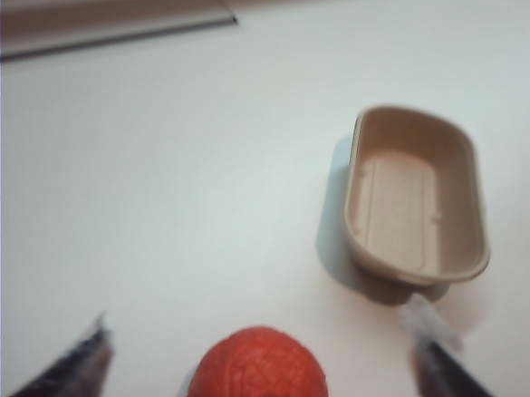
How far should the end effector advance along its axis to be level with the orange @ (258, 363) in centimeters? 7.2
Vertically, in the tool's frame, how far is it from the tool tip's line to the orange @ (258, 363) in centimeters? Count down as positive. 10.1
